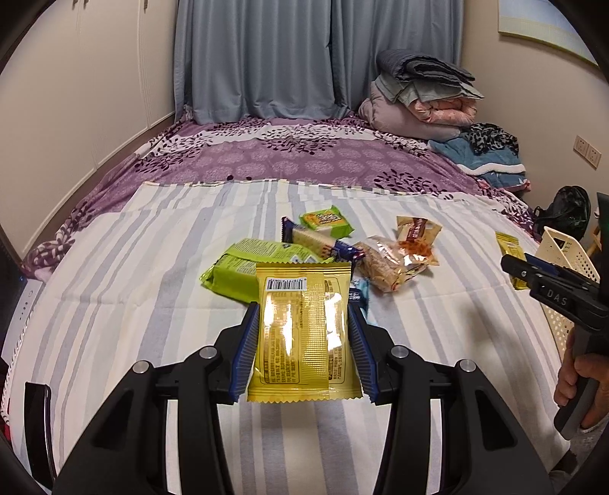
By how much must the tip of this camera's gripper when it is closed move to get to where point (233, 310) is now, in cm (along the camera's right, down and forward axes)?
(-8.1, 3.7, 13.2)

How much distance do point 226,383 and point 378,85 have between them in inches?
60.77

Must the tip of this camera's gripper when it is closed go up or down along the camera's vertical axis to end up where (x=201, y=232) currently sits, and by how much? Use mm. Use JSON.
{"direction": "up", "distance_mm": 65}

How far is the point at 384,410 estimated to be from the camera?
17.9 cm

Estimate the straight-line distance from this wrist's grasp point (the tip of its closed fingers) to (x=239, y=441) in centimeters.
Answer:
14.9

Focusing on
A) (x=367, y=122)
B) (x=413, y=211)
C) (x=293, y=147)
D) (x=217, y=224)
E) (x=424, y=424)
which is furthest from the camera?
(x=367, y=122)

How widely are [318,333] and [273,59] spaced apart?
1421 millimetres

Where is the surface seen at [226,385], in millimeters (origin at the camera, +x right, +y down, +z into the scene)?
(-24, 43, 62)

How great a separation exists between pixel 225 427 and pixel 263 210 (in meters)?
0.38

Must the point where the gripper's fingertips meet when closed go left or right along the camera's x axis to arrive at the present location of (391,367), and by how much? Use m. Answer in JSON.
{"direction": "right", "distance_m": 0.031}

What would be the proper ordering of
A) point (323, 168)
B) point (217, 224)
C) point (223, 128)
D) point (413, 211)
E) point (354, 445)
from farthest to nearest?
point (223, 128), point (323, 168), point (413, 211), point (217, 224), point (354, 445)

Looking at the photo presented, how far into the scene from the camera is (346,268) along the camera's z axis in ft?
0.42

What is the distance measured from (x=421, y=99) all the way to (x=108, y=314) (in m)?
1.42

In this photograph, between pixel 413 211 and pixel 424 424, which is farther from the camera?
pixel 413 211

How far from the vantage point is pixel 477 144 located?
0.88 metres

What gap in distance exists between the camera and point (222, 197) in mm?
567

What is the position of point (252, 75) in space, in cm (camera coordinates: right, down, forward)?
(-28.3, -99.0, 103.8)

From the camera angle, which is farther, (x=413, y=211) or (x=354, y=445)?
(x=413, y=211)

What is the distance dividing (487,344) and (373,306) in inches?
6.82

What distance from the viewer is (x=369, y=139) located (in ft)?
3.38

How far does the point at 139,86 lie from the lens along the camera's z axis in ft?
2.22

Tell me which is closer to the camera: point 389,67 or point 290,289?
point 290,289

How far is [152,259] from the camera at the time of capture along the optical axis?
0.32m

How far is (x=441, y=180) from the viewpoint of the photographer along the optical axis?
784 mm

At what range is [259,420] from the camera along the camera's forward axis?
171 millimetres

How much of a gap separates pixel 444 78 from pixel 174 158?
134.4 cm

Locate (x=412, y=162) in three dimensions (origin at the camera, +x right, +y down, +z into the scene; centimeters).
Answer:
(47.5, -37.7, 87.9)
